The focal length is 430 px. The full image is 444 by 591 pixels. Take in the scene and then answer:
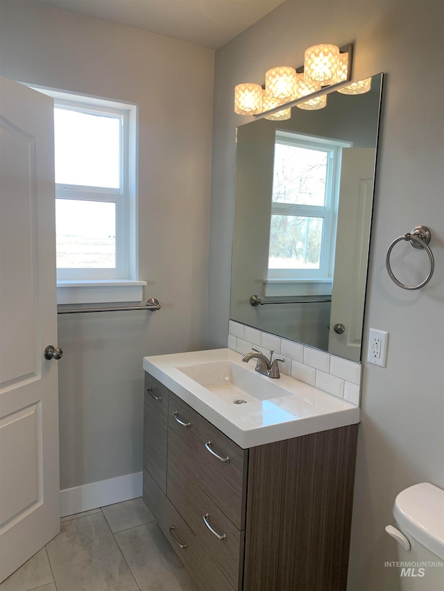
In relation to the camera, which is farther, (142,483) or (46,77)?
(142,483)

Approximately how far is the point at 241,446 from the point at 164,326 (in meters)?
1.22

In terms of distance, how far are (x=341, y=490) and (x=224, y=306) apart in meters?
1.15

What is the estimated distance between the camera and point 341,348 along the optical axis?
1632mm

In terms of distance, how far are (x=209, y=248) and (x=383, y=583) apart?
1.78 meters

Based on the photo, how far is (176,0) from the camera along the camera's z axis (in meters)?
1.89

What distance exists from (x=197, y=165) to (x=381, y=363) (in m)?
1.55

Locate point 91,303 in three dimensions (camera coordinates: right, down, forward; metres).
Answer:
(-0.68, 0.04, 2.24)

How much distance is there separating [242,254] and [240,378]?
643 millimetres

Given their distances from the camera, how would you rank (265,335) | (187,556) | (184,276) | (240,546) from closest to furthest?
1. (240,546)
2. (187,556)
3. (265,335)
4. (184,276)

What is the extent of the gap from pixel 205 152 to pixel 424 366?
1.70m

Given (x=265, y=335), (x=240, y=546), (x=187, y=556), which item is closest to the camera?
(x=240, y=546)

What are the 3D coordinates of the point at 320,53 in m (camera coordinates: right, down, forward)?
(0.36, -0.88, 1.56)

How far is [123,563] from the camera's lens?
198 cm

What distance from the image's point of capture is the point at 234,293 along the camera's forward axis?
231 cm

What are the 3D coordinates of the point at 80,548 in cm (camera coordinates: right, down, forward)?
(-68, 122, 207)

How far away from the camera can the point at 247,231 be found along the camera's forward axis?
2209mm

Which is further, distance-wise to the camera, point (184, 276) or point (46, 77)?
point (184, 276)

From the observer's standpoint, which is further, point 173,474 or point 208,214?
point 208,214

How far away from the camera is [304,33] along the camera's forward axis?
1762 mm

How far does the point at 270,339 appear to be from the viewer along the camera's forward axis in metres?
2.03

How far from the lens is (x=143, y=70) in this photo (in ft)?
7.33

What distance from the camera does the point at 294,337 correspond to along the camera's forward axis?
1880 mm
